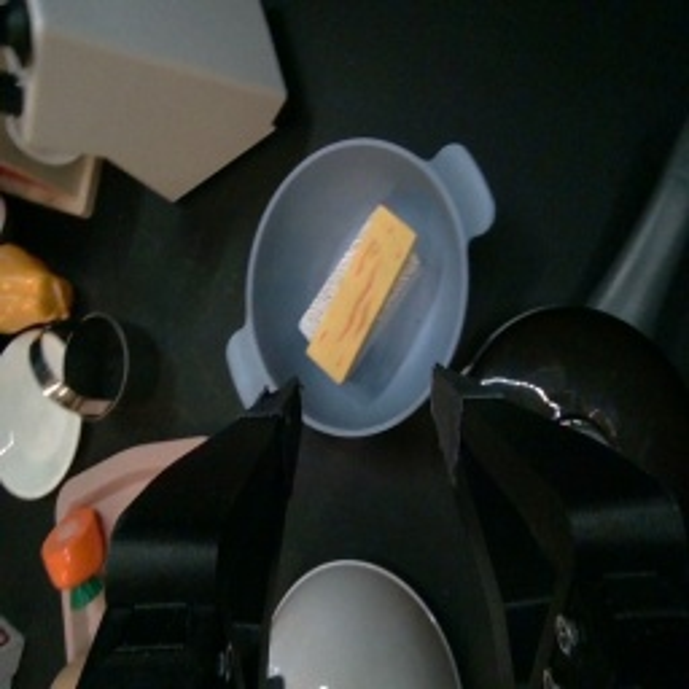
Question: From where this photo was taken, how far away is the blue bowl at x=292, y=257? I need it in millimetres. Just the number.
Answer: 260

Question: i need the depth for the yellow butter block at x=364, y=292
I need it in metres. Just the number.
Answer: 0.235

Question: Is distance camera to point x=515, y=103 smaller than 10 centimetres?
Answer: no

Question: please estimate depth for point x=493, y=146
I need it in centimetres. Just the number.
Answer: 25.6

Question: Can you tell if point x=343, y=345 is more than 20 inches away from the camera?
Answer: no

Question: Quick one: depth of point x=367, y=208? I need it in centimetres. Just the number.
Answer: 25.9

